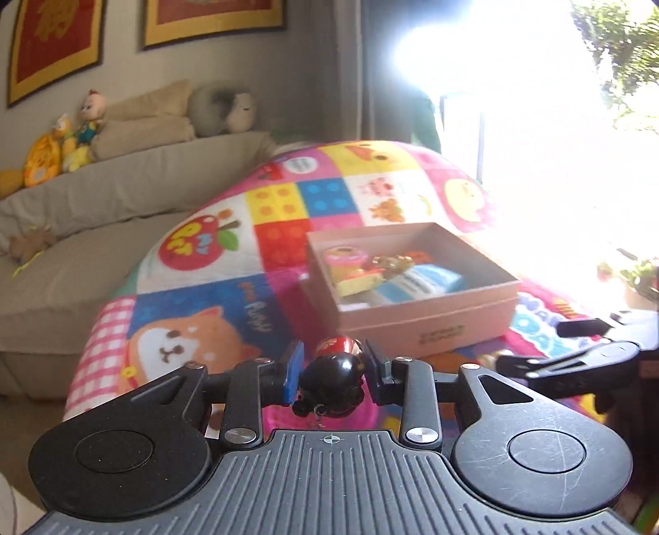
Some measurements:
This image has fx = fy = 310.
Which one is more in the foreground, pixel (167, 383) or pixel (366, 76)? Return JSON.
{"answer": "pixel (167, 383)"}
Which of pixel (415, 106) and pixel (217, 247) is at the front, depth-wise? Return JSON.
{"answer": "pixel (217, 247)"}
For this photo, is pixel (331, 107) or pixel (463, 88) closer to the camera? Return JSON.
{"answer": "pixel (331, 107)"}
